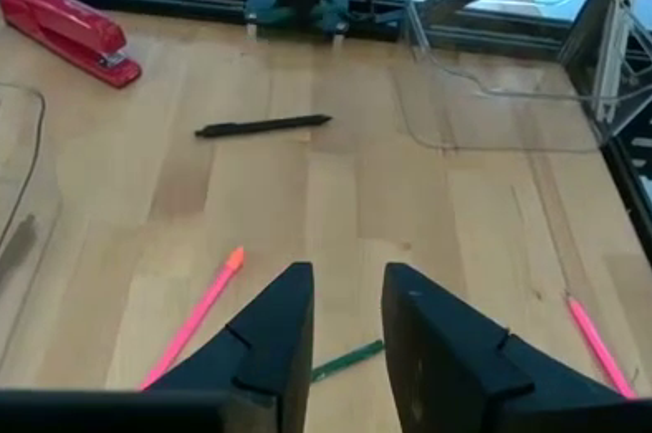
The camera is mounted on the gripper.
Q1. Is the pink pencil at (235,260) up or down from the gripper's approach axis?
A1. down

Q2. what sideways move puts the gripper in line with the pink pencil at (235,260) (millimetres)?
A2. left: 67 mm

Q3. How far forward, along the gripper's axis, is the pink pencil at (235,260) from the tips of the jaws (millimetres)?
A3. roughly 313 mm

